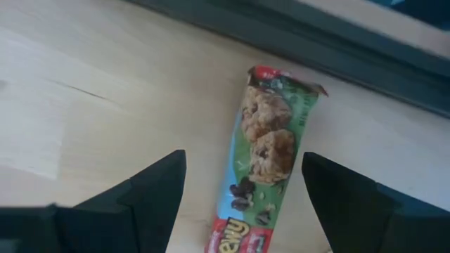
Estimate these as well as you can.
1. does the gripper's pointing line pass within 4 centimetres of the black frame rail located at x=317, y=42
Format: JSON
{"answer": false}
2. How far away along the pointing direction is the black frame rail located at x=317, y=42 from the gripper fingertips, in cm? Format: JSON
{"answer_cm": 1.2}
